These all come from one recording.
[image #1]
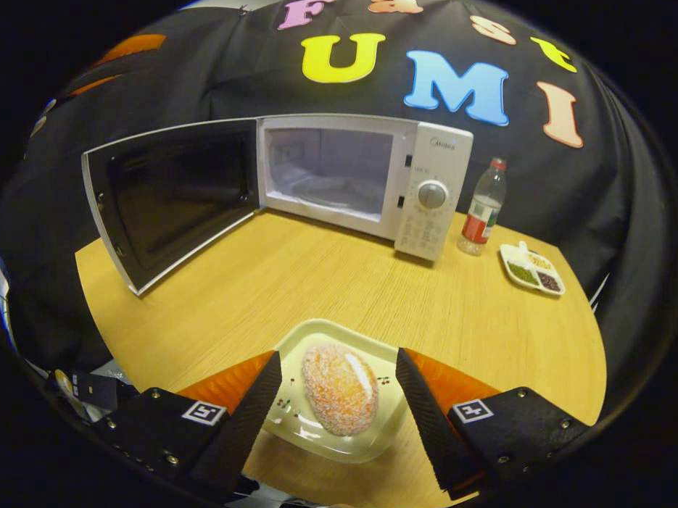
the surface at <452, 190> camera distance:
29.1cm
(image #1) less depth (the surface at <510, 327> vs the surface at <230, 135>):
The surface at <510, 327>
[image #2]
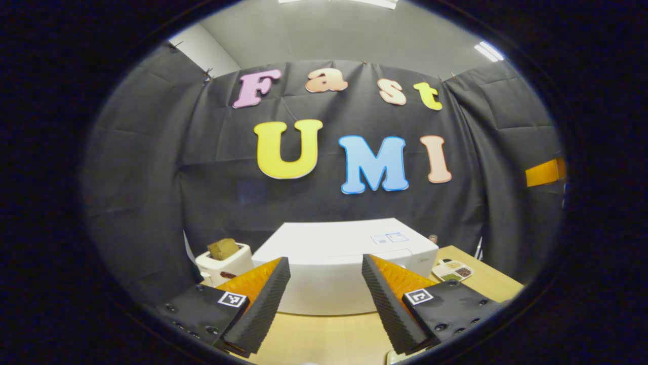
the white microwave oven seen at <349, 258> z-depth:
30.2cm
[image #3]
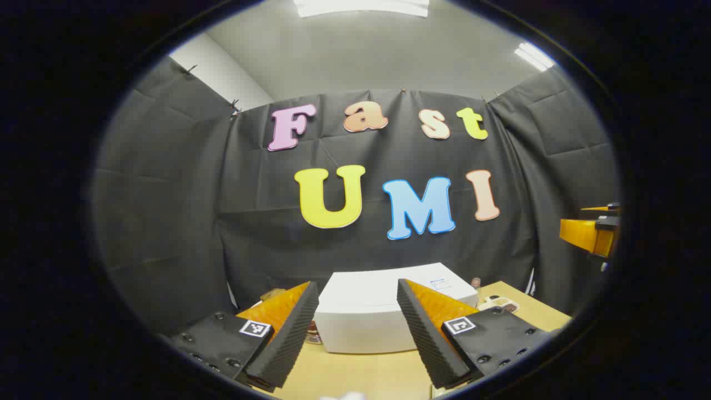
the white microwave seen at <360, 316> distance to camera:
34.8cm
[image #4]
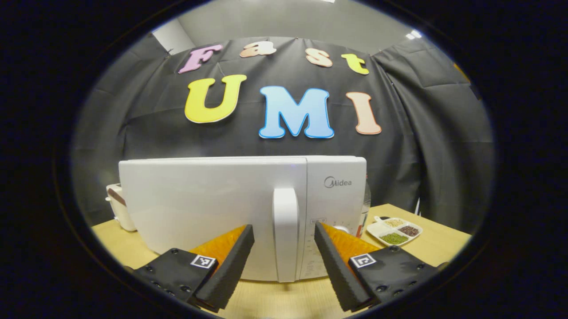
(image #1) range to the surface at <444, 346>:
23.7cm
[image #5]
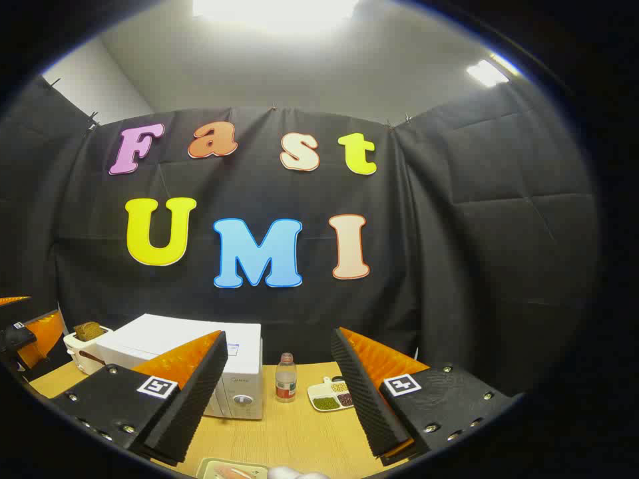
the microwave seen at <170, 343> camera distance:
35.5cm
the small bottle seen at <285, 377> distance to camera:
43.7cm
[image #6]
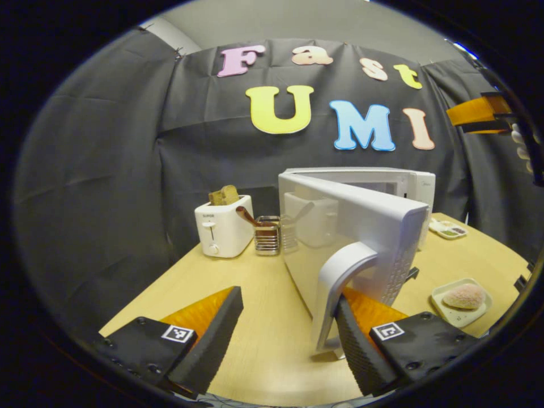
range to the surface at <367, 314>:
8.2cm
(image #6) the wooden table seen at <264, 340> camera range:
22.0cm
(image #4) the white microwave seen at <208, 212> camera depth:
14.4cm
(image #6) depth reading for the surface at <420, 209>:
8.8cm
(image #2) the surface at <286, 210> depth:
72.4cm
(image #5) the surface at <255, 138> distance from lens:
82.5cm
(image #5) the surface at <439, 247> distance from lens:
78.9cm
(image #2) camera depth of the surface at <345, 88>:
79.1cm
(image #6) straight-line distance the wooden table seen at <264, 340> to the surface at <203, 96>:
113.3cm
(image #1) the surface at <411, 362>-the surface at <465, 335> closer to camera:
The surface at <411, 362>
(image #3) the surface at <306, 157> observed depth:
87.9cm
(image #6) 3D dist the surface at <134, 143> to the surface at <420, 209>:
95.0cm
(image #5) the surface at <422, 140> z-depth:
88.0cm
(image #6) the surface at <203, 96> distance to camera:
76.9cm
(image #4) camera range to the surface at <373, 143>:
64.3cm
